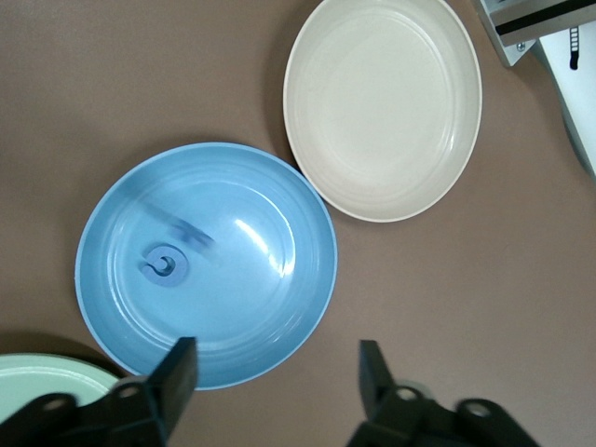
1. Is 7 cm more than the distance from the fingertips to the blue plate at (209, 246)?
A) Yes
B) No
B) No
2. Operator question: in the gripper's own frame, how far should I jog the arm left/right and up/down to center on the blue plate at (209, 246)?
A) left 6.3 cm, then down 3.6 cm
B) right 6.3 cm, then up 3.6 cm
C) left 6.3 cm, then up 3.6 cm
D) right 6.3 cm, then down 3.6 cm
C) left 6.3 cm, then up 3.6 cm
